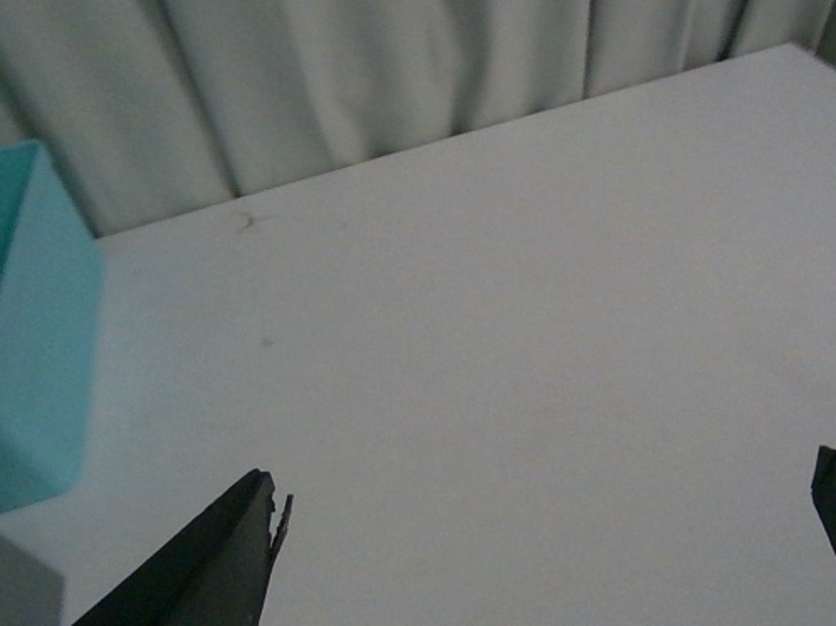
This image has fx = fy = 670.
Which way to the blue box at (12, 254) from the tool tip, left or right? Left.
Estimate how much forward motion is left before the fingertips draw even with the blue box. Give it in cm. 26.4 cm.
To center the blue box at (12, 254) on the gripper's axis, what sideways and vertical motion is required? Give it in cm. Left 26.0 cm / down 8.1 cm.
